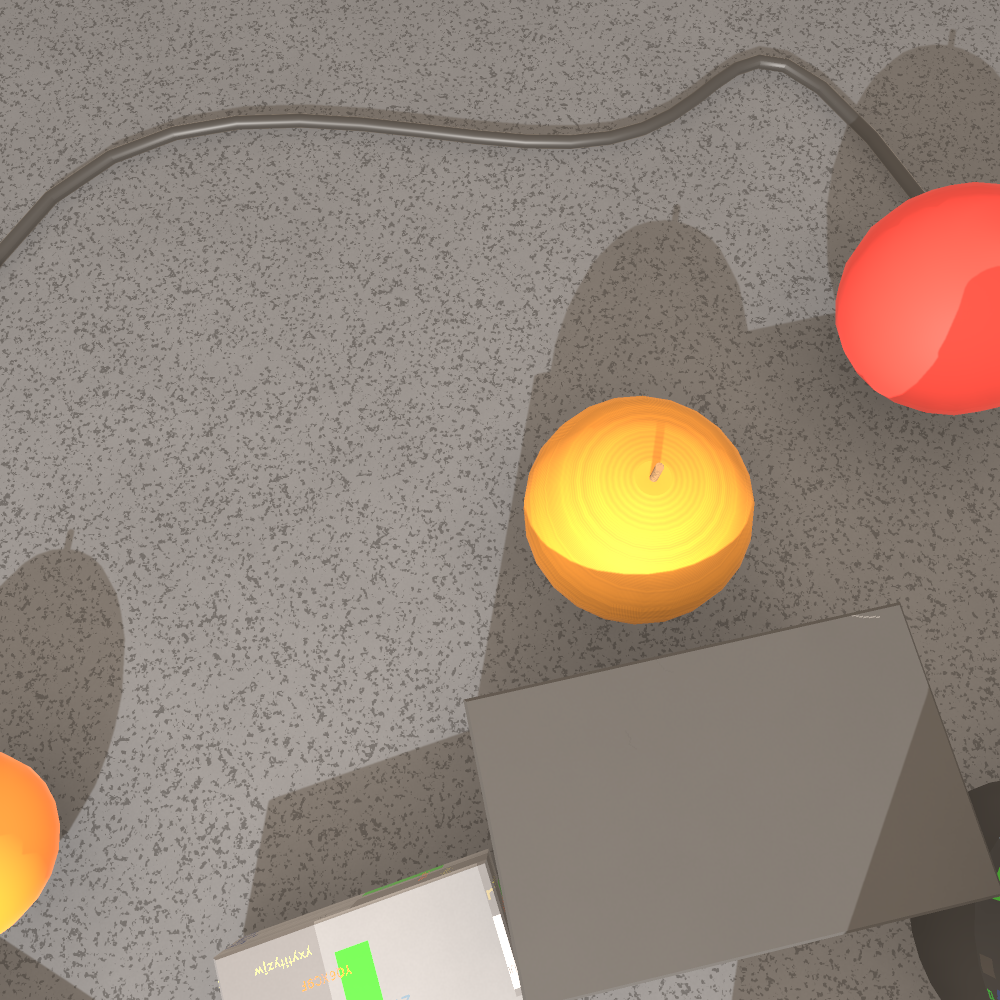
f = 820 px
The range from the camera to the box at (723, 804) is 208 millimeters.
Measured from the camera, point (674, 441) is 245 millimeters away.
Point (575, 748) is at a depth of 213 millimeters.
When point (666, 732) and point (460, 286) are compared by distance to the camera, the closer is point (666, 732).
The estimated depth of point (865, 872) from the camera is 204 millimeters.
In this photo, of point (721, 460) and point (637, 358), the more distant one is point (637, 358).
In the real scene, point (865, 872) and point (637, 358) are separated by 196 millimeters, point to point.
